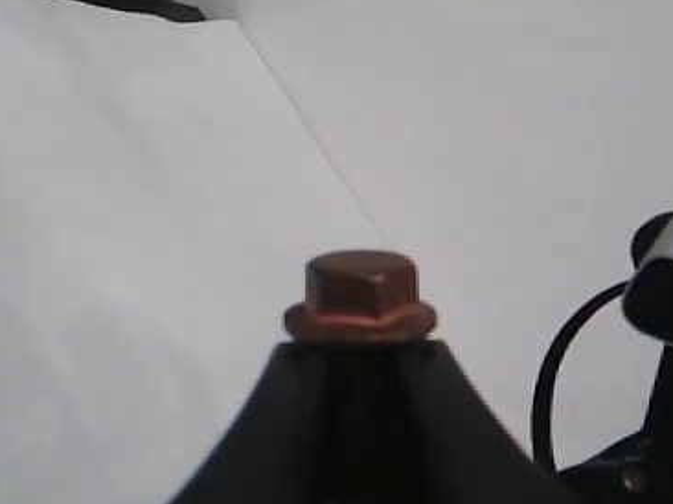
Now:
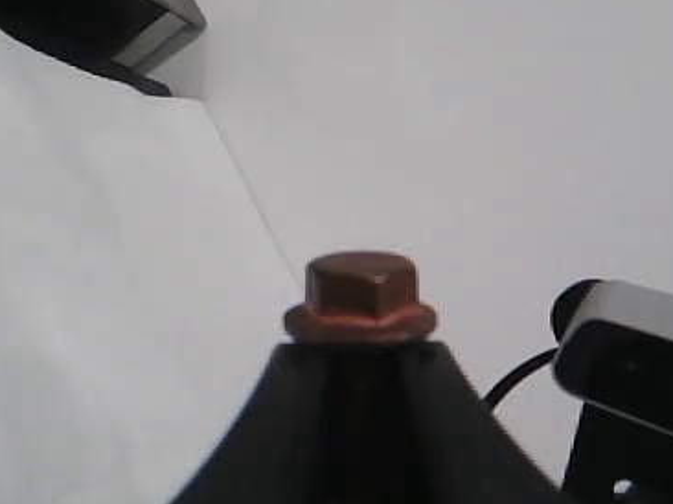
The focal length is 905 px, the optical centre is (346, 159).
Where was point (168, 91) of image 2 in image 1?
[200, 13]
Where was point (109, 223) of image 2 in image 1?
[152, 168]
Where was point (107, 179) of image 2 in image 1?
[145, 121]
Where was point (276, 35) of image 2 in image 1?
out of view
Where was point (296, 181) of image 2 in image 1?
[342, 92]
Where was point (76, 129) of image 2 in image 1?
[107, 74]
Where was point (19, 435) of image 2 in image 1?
[84, 404]
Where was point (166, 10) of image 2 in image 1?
out of view
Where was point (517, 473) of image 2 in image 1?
on the gripper
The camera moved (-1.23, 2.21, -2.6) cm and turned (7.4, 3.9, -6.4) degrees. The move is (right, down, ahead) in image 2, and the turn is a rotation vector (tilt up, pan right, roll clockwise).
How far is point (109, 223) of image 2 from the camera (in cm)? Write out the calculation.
Match in image 1: (152, 168)
Lens distortion: small
Corrected for the turn = (152, 168) rotated by (-7.4, -3.9, 6.4) degrees = (78, 261)
Parallax in y = 261 − 223 = 38 px
Pixels from centre = 261 − 159 = 102 px
Depth = (focal length × move down − pixels from centre × move ahead) / parallax = (905 × 2.21 − 102 × (-2.6)) / 38 = (2000.05 − (-265.2)) / 38 = 2265.25 / 38 = 59.6 cm
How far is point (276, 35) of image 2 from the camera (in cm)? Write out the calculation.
Match in image 1: out of view, so can't triangulate
Estimated depth ≈ 85.2 cm
